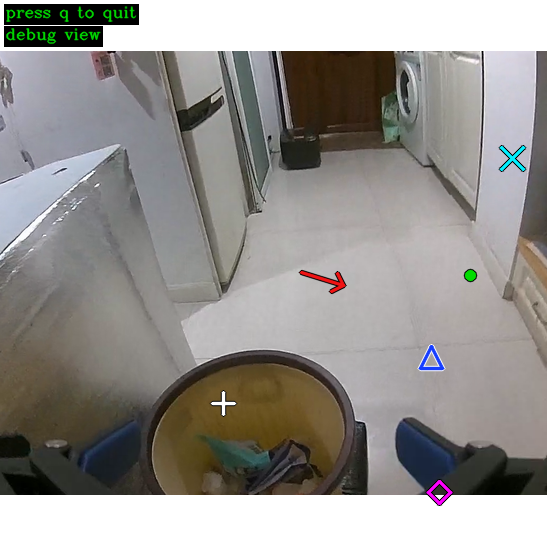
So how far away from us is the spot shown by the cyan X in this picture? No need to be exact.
Looks like 110cm.
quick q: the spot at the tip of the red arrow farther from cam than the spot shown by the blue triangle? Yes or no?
Yes
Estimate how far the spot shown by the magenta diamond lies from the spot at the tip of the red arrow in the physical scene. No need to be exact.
That's roughly 141cm.
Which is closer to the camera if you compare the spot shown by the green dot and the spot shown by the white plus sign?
Should be the spot shown by the white plus sign.
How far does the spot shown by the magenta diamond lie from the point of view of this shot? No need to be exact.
6cm, roughly.
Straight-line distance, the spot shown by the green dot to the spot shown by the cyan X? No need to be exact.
Looks like 49cm.
